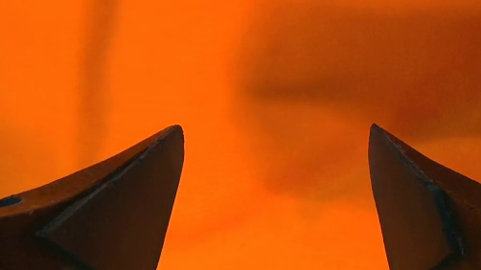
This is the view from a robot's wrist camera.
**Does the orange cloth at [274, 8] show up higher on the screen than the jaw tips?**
yes

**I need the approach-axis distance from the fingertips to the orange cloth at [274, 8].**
4 cm

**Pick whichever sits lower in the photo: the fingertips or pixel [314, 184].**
pixel [314, 184]

